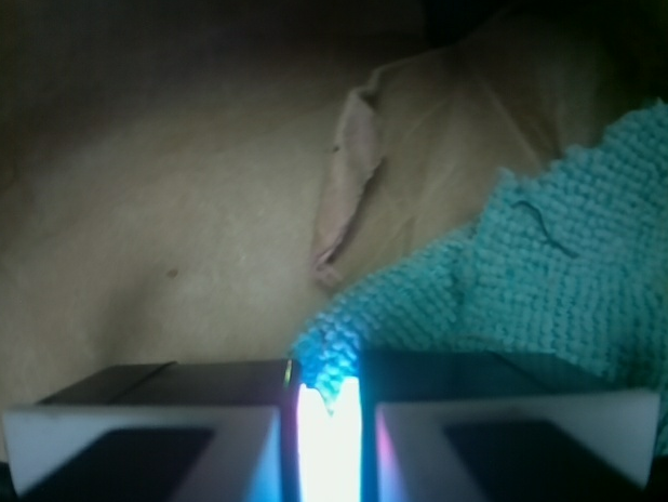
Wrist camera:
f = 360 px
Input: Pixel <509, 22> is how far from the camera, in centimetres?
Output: 7.2
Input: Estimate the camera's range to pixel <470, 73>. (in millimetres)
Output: 76
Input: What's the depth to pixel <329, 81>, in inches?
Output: 3.0
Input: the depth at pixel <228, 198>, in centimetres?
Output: 7.2
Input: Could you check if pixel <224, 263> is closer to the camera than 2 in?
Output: No
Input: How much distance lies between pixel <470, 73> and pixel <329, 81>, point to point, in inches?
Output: 1.2
